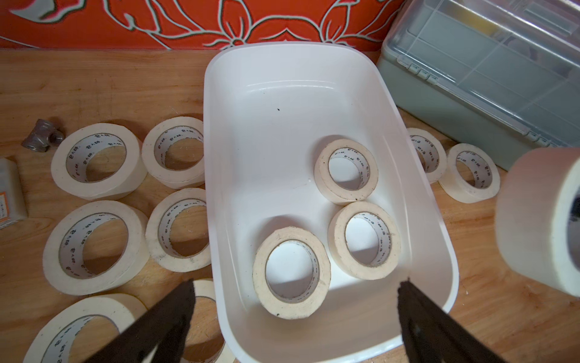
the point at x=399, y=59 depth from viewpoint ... 39 centimeters
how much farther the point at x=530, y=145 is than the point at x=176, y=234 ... 5 centimeters
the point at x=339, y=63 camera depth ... 42 centimeters
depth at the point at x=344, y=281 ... 33 centimeters
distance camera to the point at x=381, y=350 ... 23 centimeters
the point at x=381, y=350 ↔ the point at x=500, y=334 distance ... 28 centimeters
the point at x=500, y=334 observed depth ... 34 centimeters
